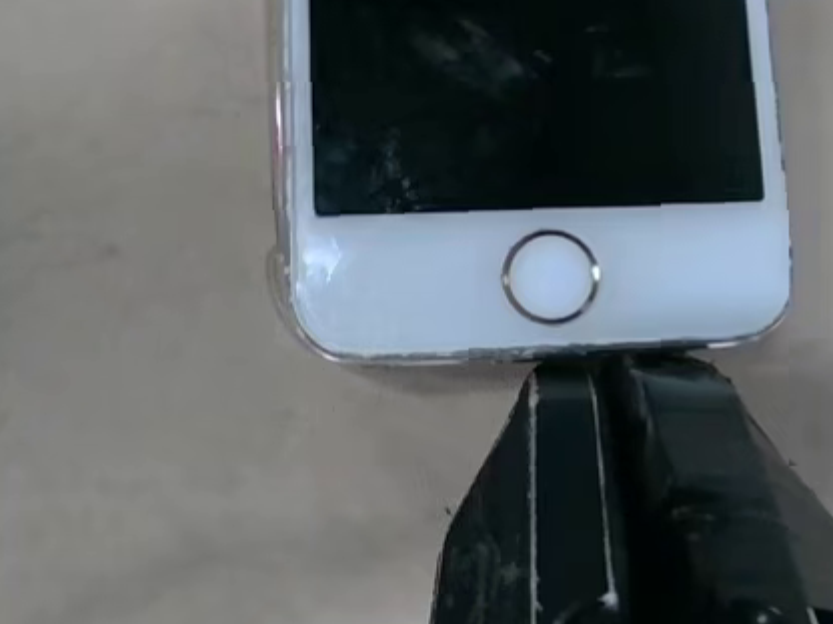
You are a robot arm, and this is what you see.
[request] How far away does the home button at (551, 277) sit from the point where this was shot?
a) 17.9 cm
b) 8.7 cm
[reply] b
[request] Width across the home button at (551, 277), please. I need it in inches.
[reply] 0.4 in
